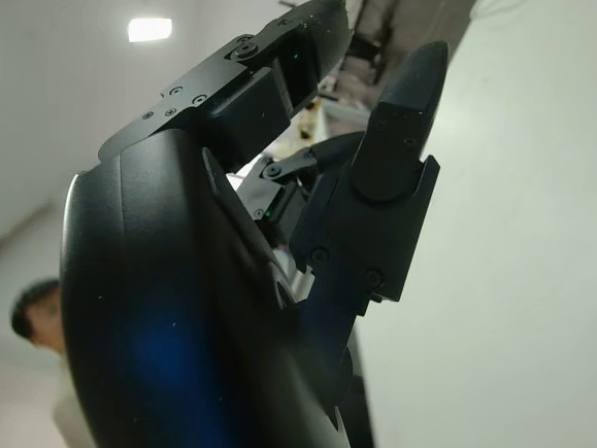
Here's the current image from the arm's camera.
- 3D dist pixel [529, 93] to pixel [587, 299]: 0.252 m.
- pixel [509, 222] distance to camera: 0.361 m.
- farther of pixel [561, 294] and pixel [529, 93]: Pixel [529, 93].
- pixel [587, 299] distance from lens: 0.260 m.
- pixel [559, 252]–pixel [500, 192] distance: 0.116 m.
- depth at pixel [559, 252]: 0.293 m.
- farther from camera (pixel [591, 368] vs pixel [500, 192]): Pixel [500, 192].
